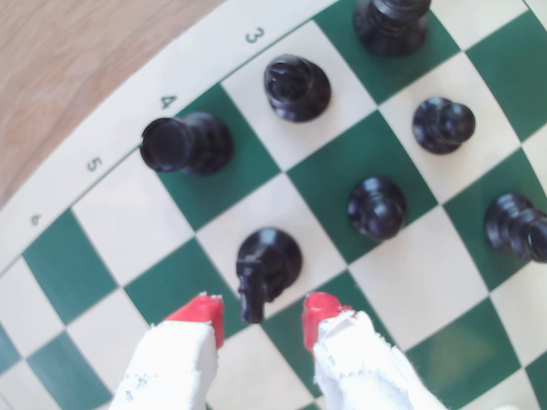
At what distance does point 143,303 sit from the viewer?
16.8 centimetres

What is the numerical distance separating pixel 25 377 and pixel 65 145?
117mm

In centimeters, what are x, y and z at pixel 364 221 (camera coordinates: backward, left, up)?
(-12.6, -2.5, -0.4)

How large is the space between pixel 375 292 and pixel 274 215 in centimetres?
4.3

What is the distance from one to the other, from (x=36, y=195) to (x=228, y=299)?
90 mm

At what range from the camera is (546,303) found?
14.4cm

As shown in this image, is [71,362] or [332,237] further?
[71,362]

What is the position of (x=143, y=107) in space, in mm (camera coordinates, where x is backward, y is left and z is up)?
(-159, 46, 35)

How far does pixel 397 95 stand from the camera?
145 mm

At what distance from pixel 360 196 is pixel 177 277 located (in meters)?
0.071

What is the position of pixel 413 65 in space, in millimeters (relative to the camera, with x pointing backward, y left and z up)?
(-143, -46, 46)

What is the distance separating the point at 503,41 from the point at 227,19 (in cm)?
9.8

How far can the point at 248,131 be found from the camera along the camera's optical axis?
0.154 m

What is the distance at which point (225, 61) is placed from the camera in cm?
15.3

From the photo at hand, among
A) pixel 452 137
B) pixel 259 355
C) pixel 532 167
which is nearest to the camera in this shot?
pixel 452 137

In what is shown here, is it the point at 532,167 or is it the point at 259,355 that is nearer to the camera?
the point at 532,167

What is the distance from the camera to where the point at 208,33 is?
152mm

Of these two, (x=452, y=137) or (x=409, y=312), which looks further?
(x=409, y=312)

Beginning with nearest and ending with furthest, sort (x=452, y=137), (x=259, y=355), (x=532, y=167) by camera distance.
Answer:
(x=452, y=137)
(x=532, y=167)
(x=259, y=355)

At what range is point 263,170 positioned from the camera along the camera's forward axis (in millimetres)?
155

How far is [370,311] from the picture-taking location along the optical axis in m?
0.155

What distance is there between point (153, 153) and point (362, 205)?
6.4cm

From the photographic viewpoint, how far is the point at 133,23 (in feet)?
0.514
